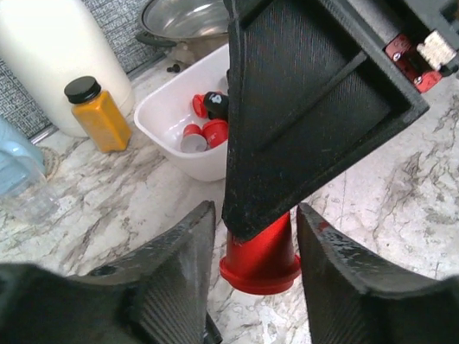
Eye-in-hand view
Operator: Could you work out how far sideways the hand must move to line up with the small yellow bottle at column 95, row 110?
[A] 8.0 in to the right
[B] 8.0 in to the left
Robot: B
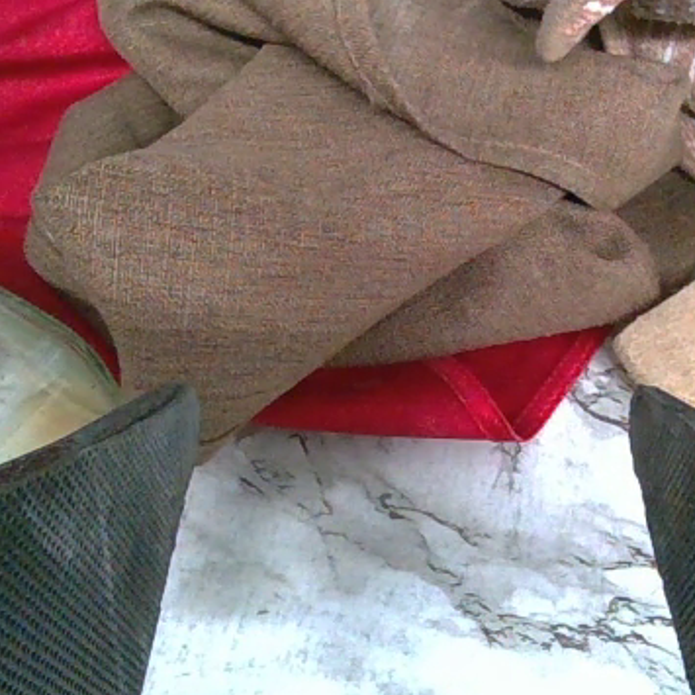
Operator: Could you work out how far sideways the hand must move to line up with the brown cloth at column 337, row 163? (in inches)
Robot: 0.6 in to the left
